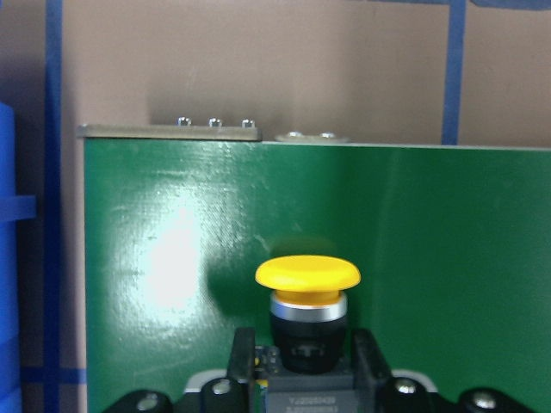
How much up or down, in tool terms, separates the jaws' aim from the yellow-capped button in centimetres? Round it. up 3
